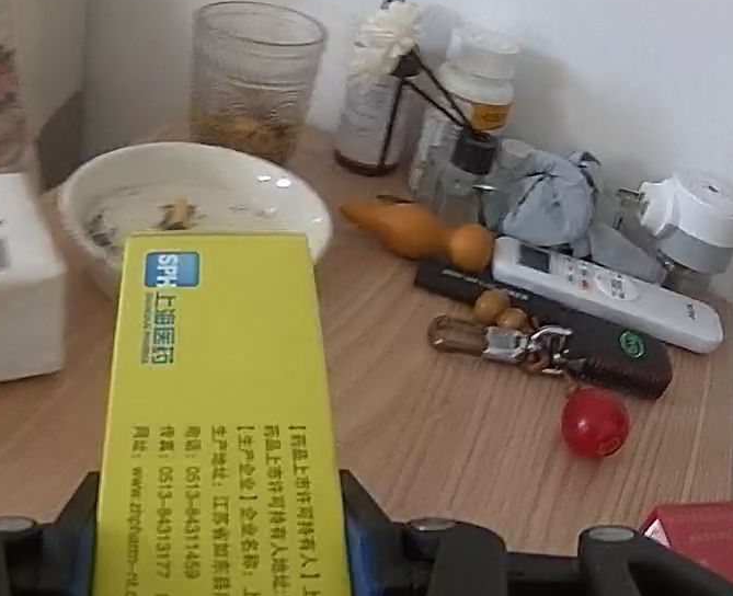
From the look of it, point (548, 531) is 32 centimetres from the camera.
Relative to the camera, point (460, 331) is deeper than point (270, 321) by 27 centimetres.
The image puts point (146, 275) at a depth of 14 centimetres.
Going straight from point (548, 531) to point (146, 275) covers 23 centimetres.
